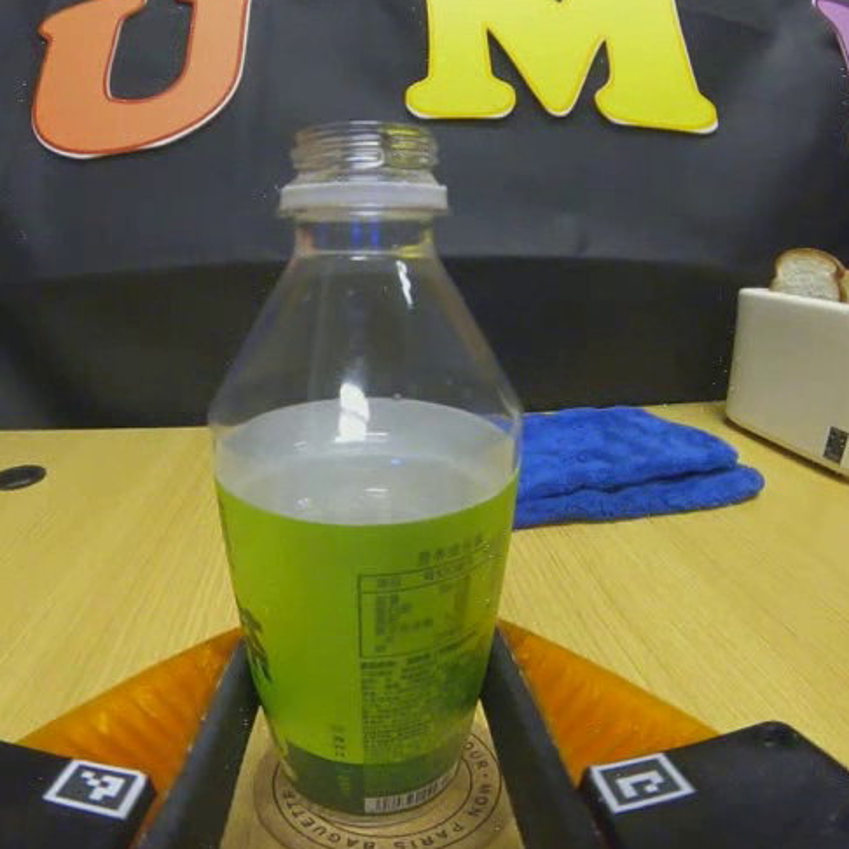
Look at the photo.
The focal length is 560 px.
For the bottle at pixel (x=367, y=404) to get to the blue towel at pixel (x=615, y=465), it must be dragged across the image to the right.
With the bottle at pixel (x=367, y=404) as the reference, the white toaster at pixel (x=832, y=369) lies to the right in the picture.
the bottle at pixel (x=367, y=404) is the destination; in depth from the camera, the blue towel at pixel (x=615, y=465) goes closer
Relative to the white toaster at pixel (x=832, y=369), the bottle at pixel (x=367, y=404) in camera depth is closer.
